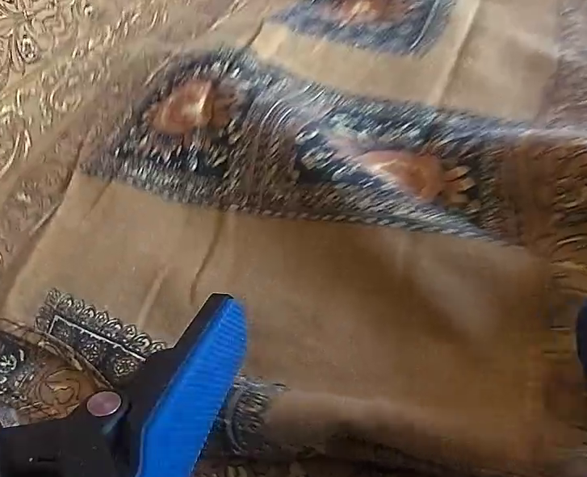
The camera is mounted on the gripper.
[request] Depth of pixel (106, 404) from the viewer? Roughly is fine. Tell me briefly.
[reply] The camera is 80 millimetres from pixel (106, 404).
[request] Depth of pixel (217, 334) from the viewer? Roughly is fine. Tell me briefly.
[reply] The camera is 105 millimetres from pixel (217, 334).
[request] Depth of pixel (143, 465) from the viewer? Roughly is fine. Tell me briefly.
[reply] The camera is 70 millimetres from pixel (143, 465).
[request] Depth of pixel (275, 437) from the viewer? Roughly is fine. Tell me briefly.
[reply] The camera is 141 millimetres from pixel (275, 437).
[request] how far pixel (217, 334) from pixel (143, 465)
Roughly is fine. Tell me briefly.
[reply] Roughly 39 millimetres in a straight line.
